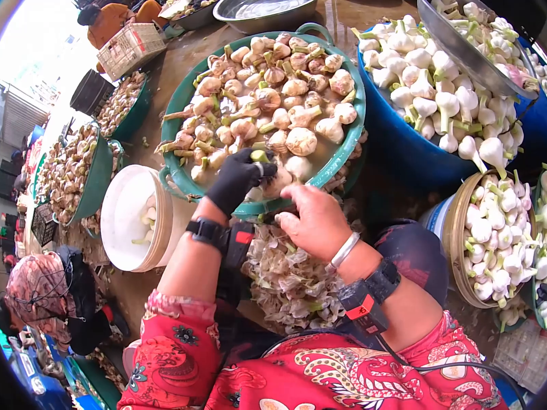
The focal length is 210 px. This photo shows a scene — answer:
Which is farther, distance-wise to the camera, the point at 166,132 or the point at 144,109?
the point at 144,109

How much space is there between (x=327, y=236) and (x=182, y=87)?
1.957 ft

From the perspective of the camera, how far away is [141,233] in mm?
666

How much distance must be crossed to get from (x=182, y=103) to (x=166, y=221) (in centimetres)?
35.6

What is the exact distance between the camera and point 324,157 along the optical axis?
1.408ft

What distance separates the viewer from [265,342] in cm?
38.6

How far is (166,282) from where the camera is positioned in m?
0.234

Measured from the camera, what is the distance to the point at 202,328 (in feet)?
0.743

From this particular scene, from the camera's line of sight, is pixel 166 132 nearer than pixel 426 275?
No

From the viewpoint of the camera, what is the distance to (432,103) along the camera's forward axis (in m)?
0.295

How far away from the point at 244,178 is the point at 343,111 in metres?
0.241

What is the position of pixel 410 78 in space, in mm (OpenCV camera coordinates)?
(302, -279, 328)

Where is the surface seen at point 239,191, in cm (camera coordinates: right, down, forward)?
(-5.3, -2.1, 33.0)

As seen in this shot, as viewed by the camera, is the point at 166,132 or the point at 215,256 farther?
the point at 166,132

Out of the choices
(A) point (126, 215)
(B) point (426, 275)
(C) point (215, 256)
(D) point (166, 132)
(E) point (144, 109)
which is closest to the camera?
(B) point (426, 275)

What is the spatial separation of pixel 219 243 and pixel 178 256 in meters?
0.066

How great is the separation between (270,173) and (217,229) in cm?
13.7

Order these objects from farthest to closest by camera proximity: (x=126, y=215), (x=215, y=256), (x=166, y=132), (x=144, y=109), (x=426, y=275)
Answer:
(x=144, y=109) > (x=126, y=215) > (x=166, y=132) > (x=215, y=256) > (x=426, y=275)

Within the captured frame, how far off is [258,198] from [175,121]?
0.358m

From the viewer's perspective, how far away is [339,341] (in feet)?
0.964

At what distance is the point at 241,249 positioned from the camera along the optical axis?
0.984 ft

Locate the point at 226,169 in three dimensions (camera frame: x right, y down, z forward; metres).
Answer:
(-0.073, -0.055, 0.321)

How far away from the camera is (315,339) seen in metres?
0.314
